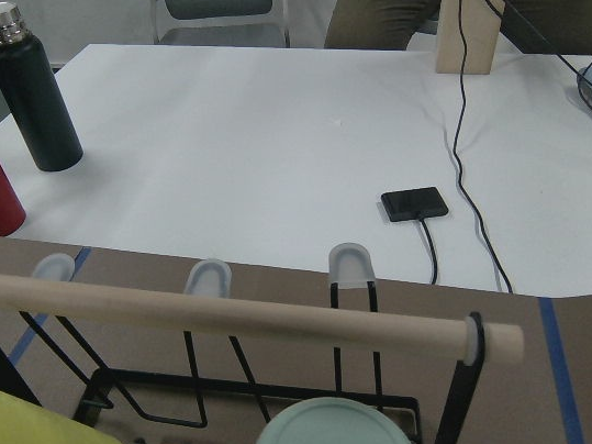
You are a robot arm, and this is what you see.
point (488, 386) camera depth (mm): 355
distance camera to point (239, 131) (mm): 810
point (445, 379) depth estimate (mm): 360
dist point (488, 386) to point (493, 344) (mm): 206
